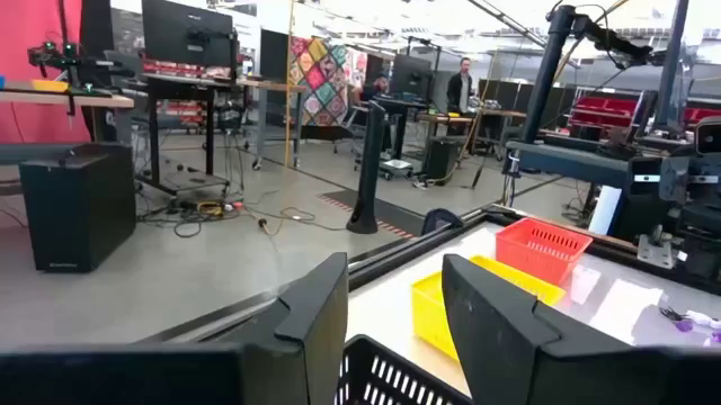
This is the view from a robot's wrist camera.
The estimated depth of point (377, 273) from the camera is 0.5 meters.
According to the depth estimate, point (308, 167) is 4.7 meters from the camera.
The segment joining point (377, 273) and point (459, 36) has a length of 5.3 meters.
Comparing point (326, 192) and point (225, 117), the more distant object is point (225, 117).
